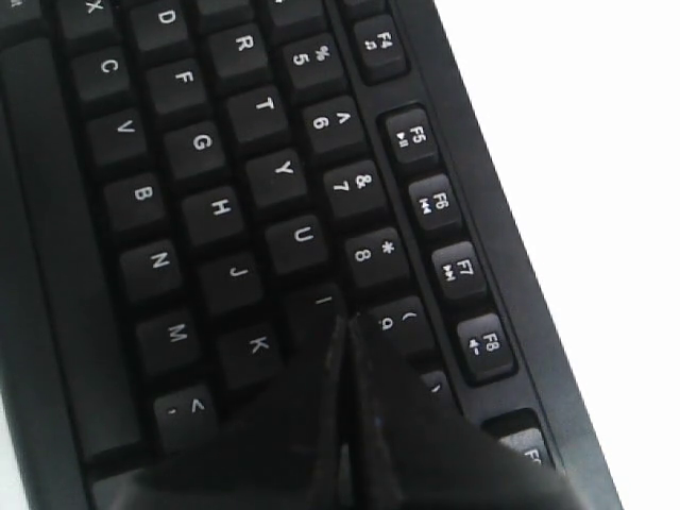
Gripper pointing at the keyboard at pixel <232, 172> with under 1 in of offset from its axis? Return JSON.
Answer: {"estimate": false}
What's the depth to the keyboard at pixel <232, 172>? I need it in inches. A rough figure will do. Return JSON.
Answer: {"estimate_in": 6}
